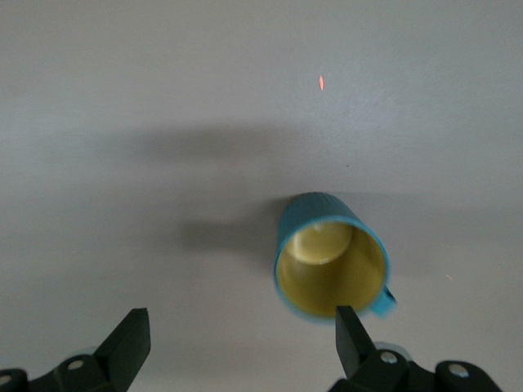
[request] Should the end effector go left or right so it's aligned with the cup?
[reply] right
